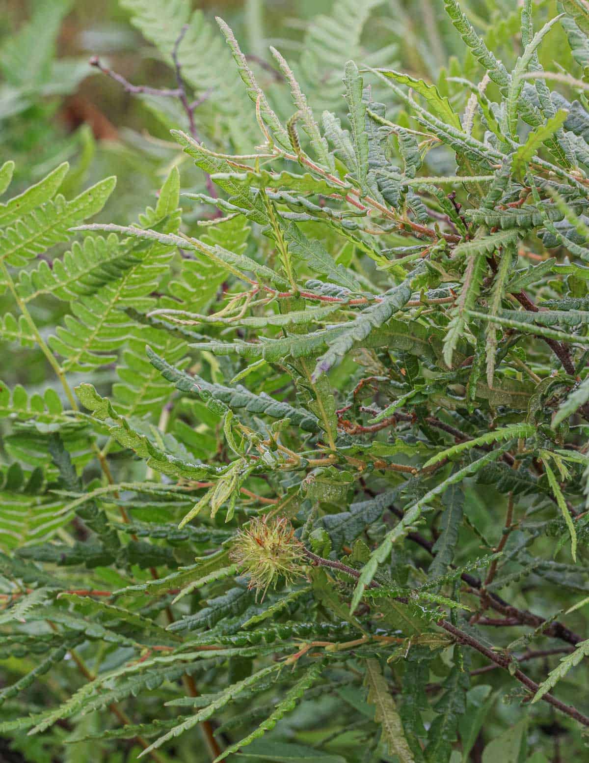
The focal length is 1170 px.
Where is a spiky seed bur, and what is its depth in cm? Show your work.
Pixel: (267, 552)
Opposite edges: (258, 517), (275, 587)
Span in the image = √((275 - 258)² + (587 - 517)²) = 72 px
True span ≈ 2.4 cm
Distance = focal length · true span / span in the image = 1170 · 2.4 / 72 = 39.0 cm
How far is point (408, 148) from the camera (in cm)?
38.1
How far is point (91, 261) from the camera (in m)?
0.480
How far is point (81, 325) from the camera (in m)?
0.502
